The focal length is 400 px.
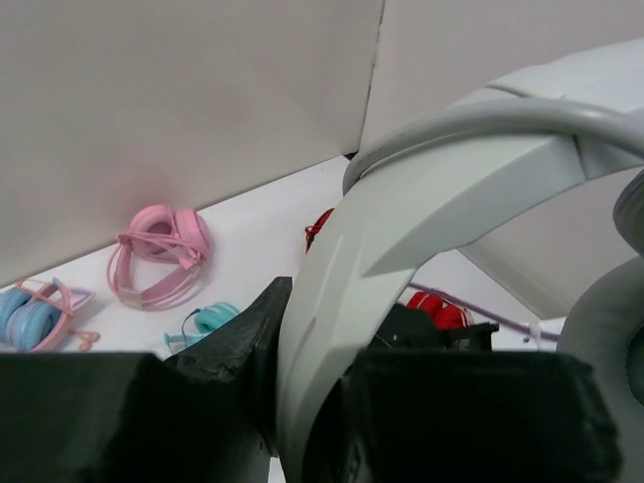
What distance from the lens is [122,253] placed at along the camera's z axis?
0.757 m

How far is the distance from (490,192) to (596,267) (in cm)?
83.7

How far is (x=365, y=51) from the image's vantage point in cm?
90.5

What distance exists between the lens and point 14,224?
662mm

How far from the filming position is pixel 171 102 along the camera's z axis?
69.2 cm

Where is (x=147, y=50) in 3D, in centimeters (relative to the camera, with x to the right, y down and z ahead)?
(-27.1, -30.1, 60.7)

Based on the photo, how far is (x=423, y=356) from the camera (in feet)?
0.123

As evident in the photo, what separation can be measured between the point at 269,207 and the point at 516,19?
615 millimetres

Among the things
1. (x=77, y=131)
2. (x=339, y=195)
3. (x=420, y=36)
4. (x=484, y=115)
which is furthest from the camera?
(x=339, y=195)

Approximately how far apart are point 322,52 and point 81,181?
1.755 ft

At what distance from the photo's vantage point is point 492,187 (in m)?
0.065

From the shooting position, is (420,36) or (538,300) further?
(538,300)

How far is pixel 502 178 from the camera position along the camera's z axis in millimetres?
64

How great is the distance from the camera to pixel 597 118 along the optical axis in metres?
0.059

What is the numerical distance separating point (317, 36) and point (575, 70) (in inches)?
32.62

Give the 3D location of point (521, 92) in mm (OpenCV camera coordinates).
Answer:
(34, -26, 67)

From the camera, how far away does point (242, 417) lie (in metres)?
0.066

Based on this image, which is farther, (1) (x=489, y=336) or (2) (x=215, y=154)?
(2) (x=215, y=154)

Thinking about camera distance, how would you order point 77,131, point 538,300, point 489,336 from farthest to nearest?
1. point 538,300
2. point 77,131
3. point 489,336

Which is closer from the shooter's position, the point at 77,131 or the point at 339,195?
the point at 77,131

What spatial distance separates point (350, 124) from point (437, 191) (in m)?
1.031

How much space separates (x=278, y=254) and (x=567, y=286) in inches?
23.81

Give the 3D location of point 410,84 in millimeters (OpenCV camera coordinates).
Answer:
(200, -366, 894)
